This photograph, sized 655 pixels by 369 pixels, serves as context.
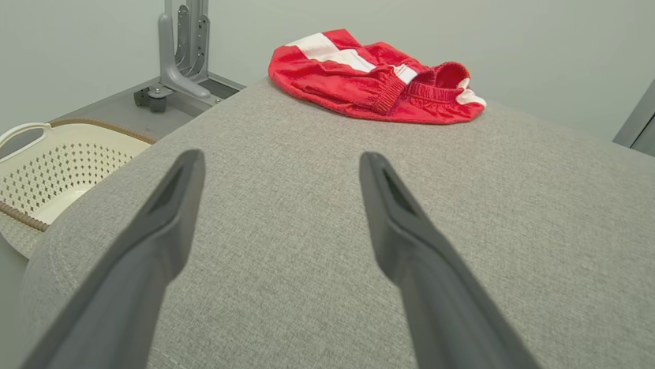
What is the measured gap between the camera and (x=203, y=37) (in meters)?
1.001

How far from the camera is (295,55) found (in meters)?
0.499

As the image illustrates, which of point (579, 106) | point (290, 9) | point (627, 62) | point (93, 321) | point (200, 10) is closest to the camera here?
point (93, 321)

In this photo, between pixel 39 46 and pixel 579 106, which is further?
pixel 579 106

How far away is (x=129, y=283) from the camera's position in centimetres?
6.6

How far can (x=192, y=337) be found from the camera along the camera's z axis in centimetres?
21.5

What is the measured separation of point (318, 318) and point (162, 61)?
2.989ft

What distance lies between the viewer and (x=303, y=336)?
8.84 inches

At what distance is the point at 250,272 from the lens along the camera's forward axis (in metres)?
0.243

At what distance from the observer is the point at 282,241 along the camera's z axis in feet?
0.862

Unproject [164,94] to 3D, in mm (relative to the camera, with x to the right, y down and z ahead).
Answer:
(-431, -239, 960)

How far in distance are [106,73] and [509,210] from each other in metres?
0.843

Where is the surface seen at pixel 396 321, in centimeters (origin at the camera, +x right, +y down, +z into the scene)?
(3.9, 7.9, 24.0)

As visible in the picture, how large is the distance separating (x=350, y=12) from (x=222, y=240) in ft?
2.366

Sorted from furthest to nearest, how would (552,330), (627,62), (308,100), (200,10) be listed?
(200,10)
(627,62)
(308,100)
(552,330)

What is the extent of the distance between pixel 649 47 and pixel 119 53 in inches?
40.56

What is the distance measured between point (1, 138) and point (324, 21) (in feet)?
2.242

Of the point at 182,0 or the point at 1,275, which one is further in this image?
the point at 182,0

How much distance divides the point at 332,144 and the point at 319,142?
0.041 ft

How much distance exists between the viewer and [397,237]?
0.083 meters

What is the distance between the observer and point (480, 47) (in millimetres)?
776

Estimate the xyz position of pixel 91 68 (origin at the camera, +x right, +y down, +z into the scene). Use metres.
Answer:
(-0.513, -0.251, 0.752)
